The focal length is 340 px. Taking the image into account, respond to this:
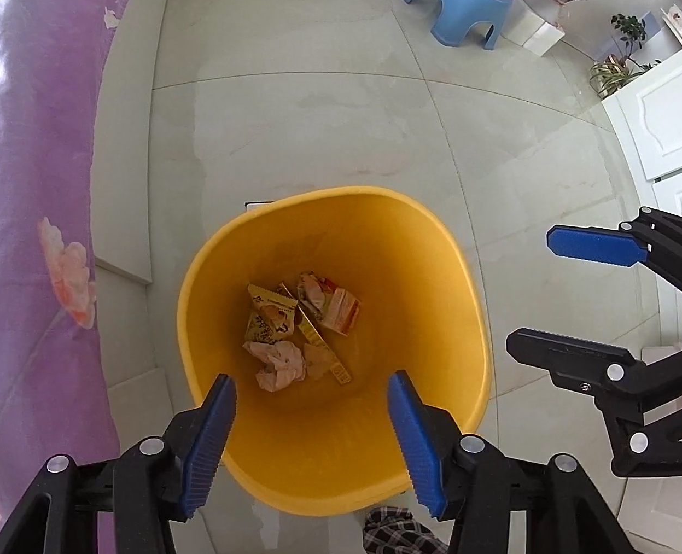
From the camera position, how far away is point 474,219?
0.703 metres

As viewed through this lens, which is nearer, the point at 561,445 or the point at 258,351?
the point at 258,351

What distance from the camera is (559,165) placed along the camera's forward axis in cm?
83.0

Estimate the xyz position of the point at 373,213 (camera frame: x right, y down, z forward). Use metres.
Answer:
(0.026, -0.050, 0.259)

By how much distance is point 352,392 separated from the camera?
1.329 ft

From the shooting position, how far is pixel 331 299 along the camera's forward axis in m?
0.422

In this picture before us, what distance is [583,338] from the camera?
0.759 m

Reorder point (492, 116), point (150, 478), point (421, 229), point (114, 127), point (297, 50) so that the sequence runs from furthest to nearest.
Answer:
1. point (492, 116)
2. point (297, 50)
3. point (114, 127)
4. point (421, 229)
5. point (150, 478)

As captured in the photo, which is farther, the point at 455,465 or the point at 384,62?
the point at 384,62

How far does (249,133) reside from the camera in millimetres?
607

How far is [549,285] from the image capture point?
0.741 m

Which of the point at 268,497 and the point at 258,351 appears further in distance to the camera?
the point at 258,351

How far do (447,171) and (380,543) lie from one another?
29.20 inches

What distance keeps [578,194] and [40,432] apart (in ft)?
3.971

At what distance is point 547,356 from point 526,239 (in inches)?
29.36

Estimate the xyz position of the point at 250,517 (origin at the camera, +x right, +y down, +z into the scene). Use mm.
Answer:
(-162, 452, 499)

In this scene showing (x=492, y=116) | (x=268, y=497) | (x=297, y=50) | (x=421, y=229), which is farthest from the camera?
(x=492, y=116)

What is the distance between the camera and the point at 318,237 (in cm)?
31.0

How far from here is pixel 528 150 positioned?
795 mm

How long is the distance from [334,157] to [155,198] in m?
0.356

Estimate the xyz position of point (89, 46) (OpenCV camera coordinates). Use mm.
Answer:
(-204, -201, 172)

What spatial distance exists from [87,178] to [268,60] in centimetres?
62.2

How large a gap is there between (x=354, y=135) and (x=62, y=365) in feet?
2.150
